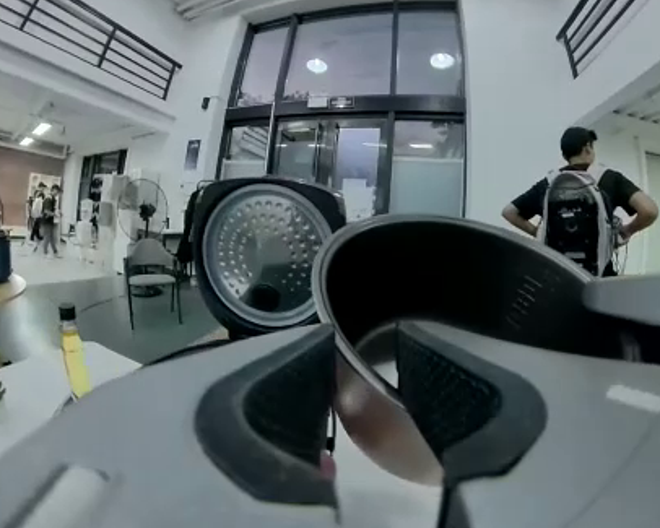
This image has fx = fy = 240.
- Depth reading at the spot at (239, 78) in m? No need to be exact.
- 3.2 meters.
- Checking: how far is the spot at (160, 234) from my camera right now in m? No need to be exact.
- 3.2 meters.
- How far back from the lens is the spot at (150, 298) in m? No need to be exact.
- 2.8 meters.
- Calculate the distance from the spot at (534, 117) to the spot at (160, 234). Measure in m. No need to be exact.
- 5.0 meters.
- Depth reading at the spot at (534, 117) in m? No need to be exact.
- 1.8 meters.
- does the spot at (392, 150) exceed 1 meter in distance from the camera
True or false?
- True.
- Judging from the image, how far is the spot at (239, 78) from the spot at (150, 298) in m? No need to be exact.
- 3.4 meters.
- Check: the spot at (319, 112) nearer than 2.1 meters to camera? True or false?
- False.
